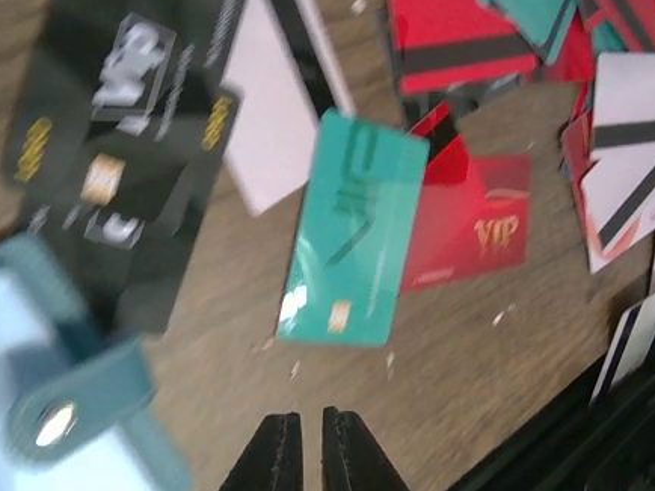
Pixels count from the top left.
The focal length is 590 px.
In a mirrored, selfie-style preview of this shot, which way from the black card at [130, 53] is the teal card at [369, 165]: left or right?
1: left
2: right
1
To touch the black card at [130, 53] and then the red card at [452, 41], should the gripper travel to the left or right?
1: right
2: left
1
